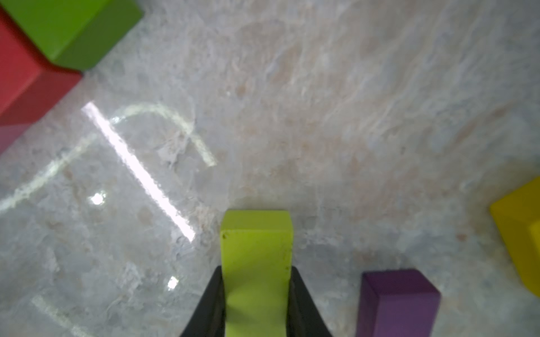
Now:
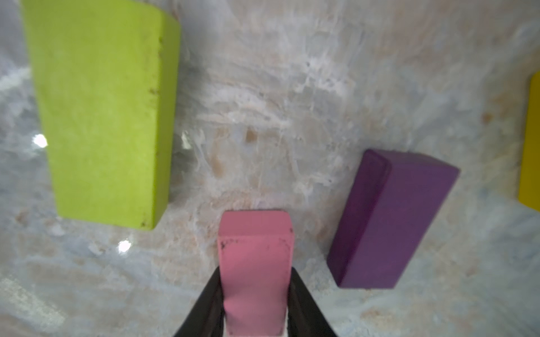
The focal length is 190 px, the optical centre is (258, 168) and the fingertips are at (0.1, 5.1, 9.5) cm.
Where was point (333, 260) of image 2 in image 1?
out of view
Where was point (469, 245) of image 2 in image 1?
[492, 325]
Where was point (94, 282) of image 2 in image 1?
out of view
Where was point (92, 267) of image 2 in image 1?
out of view
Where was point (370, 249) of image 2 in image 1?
out of view
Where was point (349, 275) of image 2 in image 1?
out of view
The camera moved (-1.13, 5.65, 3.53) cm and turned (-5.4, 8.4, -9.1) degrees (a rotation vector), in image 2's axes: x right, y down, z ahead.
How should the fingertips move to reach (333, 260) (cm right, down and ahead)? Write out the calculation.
Match in image 1: out of view, so can't triangulate
Depth by eye ~ 9.3 cm
Right of the camera ~ 3.7 cm
Down from the camera ~ 4.2 cm
Offset = (right, down, depth) - fingertips = (3.7, 4.2, 9.3) - (0.1, 5.1, 9.5) = (3.6, -0.9, -0.2) cm
Is that point where the fingertips would close? maybe
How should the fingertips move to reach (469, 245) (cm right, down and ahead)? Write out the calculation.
Match in image 1: (492, 325)
Lens distortion: small
With the camera's turn undone = (492, 325) rotated by (5.4, -8.4, 9.1) degrees = (400, 305)
Parallax in x = 400 - 469 = -69 px
Pixels from centre = 400 - 258 = 142 px
Depth = (focal length * move right - pixels from centre * move ahead) / parallax = (190 * (-1.13) - 142 * 3.53) / (-69) = (-214.7 - 501.26) / (-69) = -715.96 / (-69) = 10.4 cm
Right of the camera ~ 11.7 cm
Down from the camera ~ 3.9 cm
Offset = (right, down, depth) - fingertips = (11.7, 3.9, 10.4) - (0.1, 5.1, 9.5) = (11.6, -1.2, 0.9) cm
Is that point where the fingertips would close? no
